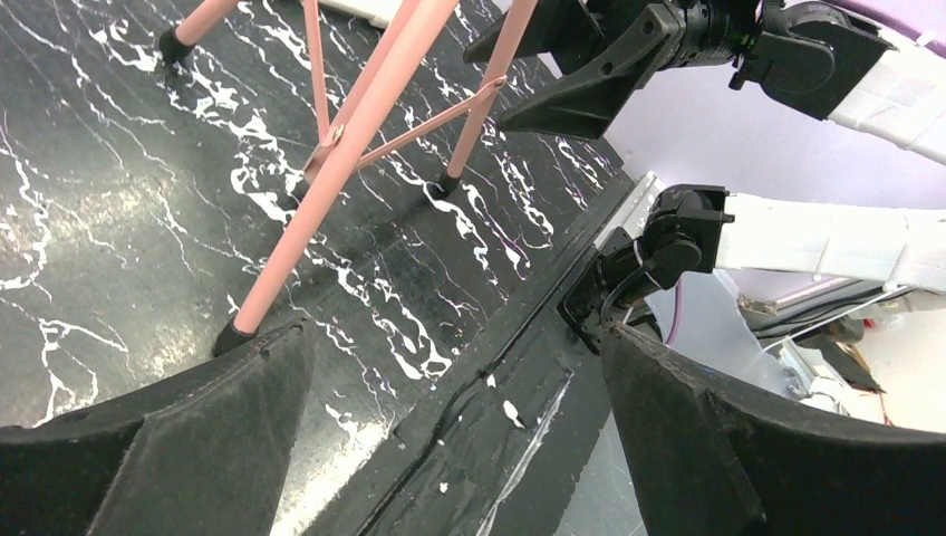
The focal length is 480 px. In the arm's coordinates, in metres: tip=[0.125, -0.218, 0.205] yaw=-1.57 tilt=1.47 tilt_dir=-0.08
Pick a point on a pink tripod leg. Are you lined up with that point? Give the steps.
Pink tripod leg: pixel (415, 32)
Spot straight below the gripper: (270, 447)
Offset right in the picture ≈ -0.024 m (measured in the arm's xy plane; from this camera angle, the point appears right of the landing spot)
Offset up in the picture ≈ 0.134 m
Picture right, in the arm's axes = (cos(yaw), sin(yaw)) = (cos(-1.57), sin(-1.57)) = (0.001, -1.000)
Picture up, in the arm's axes = (-sin(yaw), cos(yaw)) = (1.000, 0.001)
Move = offset right × picture right + offset up × picture up = -0.024 × (0.001, -1.000) + 0.134 × (1.000, 0.001) = (0.134, 0.024) m
Target = tip + move = (0.125, -0.218) + (0.134, 0.024) = (0.259, -0.194) m
Distance to move = √(0.134² + 0.024²) = 0.136 m
Lined up (within 0.02 m)? 0.136 ≥ 0.02, so no
